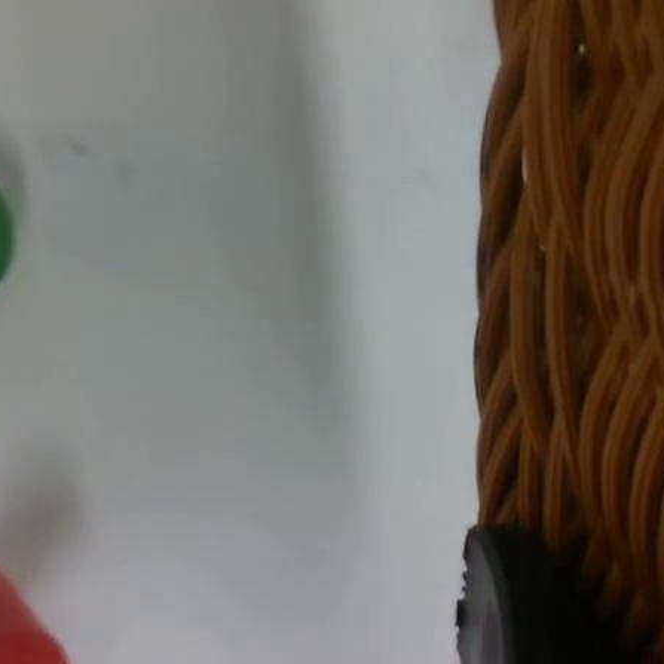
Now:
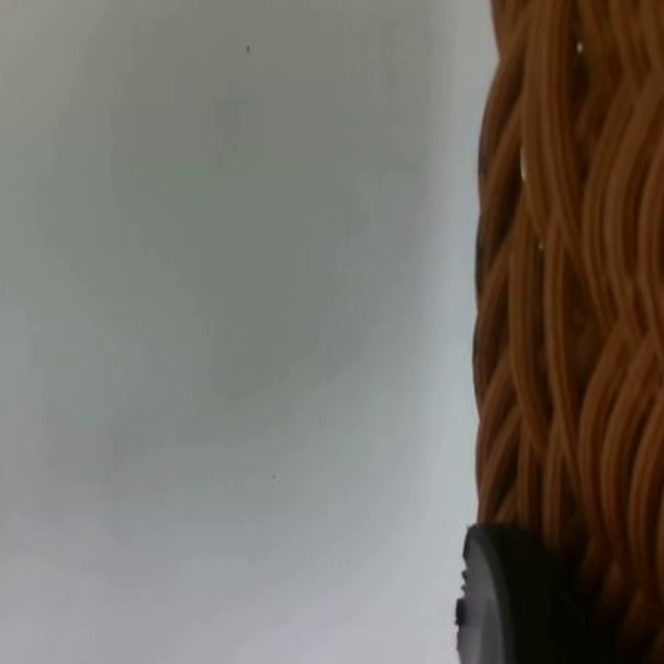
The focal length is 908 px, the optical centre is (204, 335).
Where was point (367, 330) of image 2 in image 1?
[460, 286]
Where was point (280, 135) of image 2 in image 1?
[379, 138]
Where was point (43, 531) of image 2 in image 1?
[227, 433]
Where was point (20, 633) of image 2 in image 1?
[215, 510]
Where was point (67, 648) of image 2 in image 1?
[249, 526]
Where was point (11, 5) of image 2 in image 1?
[189, 59]
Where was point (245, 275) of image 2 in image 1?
[361, 243]
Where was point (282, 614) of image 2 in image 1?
[411, 515]
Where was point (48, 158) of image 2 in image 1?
[217, 161]
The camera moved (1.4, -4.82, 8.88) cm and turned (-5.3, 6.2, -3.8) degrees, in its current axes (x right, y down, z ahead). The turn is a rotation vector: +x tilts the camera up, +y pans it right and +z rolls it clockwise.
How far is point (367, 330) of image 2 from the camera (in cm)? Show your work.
In image 1: (460, 286)
Lens distortion: small
With the camera's turn undone = (460, 286) rotated by (5.3, -6.2, 3.8) degrees = (364, 217)
Shift in y = 217 - 330 = -113 px
Pixels from centre = 217 - 335 = -118 px
Depth = (focal length * move down - pixels from centre * move ahead) / shift = (908 * (-4.82) - (-118) * 8.88) / (-113) = (-4376.56 - (-1047.84)) / (-113) = -3328.72 / (-113) = 29.5 cm
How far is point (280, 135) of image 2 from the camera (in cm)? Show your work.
In image 1: (379, 138)
Lens distortion: small
With the camera's turn undone = (379, 138) rotated by (5.3, -6.2, 3.8) degrees = (297, 61)
Shift in y = 61 - 135 = -74 px
Pixels from centre = 61 - 335 = -274 px
Depth = (focal length * move down - pixels from centre * move ahead) / shift = (908 * (-4.82) - (-274) * 8.88) / (-74) = (-4376.56 - (-2433.12)) / (-74) = -1943.44 / (-74) = 26.3 cm
